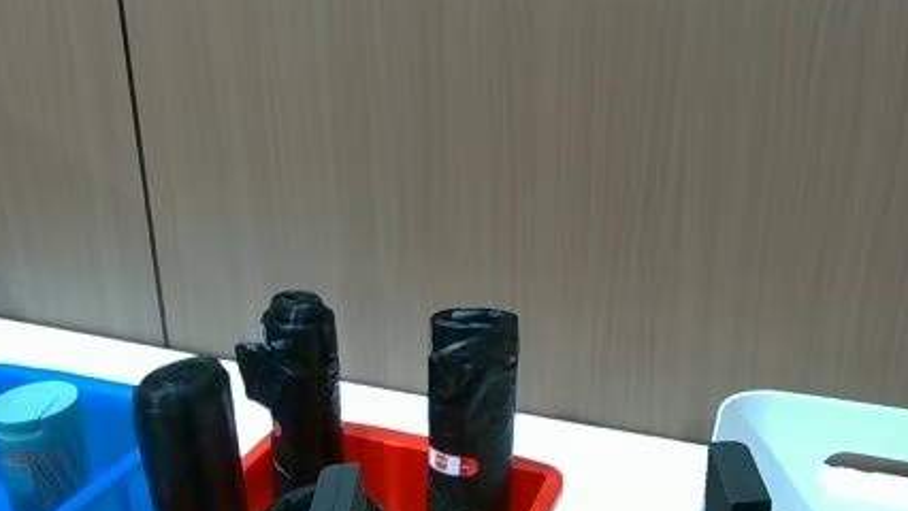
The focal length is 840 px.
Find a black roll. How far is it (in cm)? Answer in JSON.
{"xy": [474, 341], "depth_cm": 41.8}
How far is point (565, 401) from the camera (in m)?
0.648
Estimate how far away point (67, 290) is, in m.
0.766
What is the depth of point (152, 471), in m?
0.367
